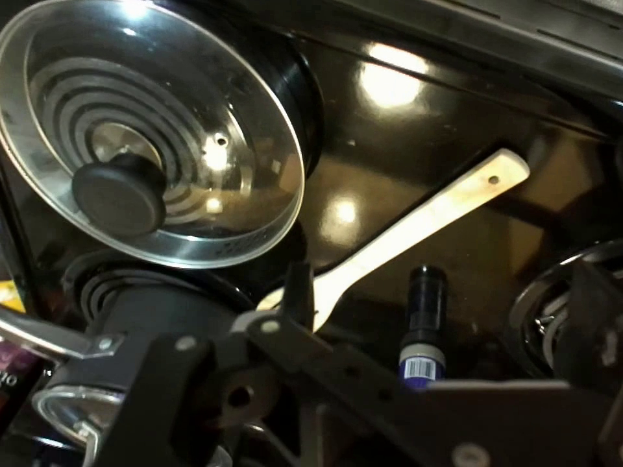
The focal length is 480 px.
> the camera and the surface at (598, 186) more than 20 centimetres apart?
yes
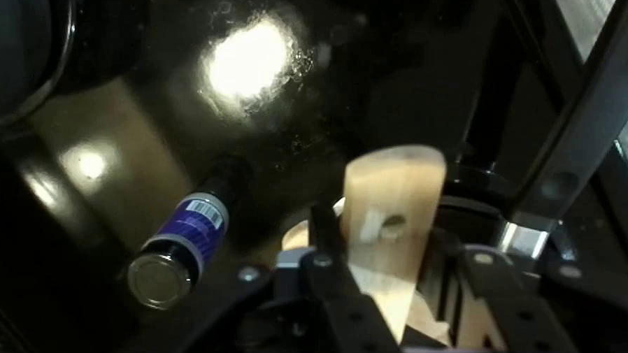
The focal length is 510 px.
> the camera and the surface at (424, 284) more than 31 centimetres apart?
no
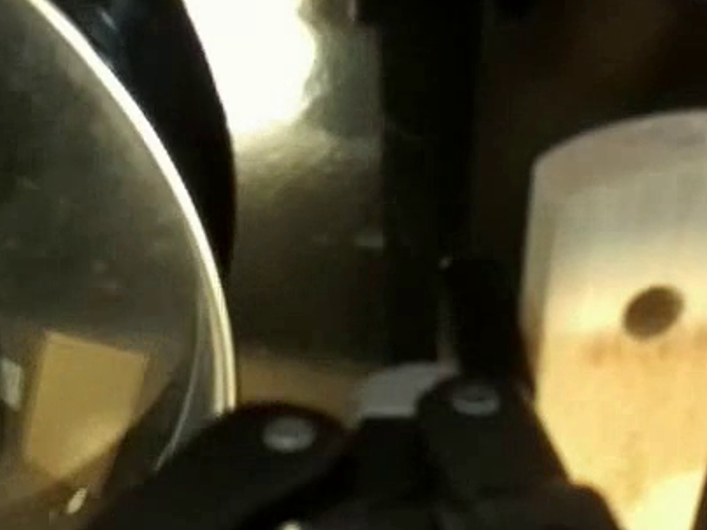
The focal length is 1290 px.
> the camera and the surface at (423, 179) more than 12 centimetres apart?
yes
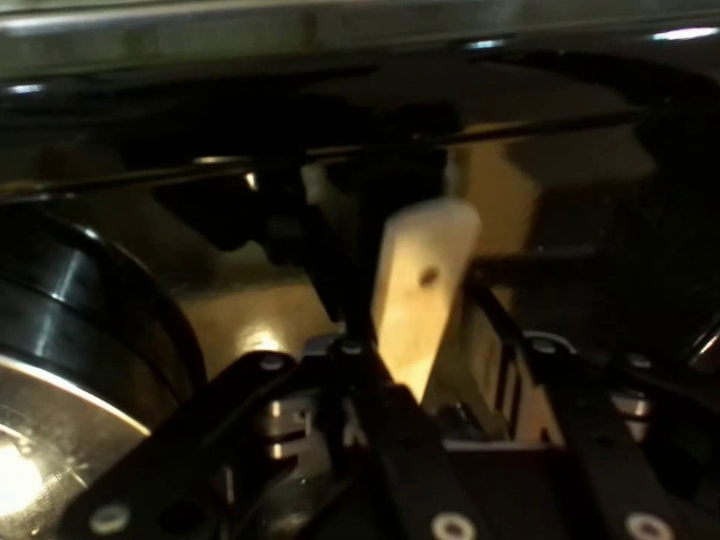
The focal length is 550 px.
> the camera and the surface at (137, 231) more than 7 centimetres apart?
yes
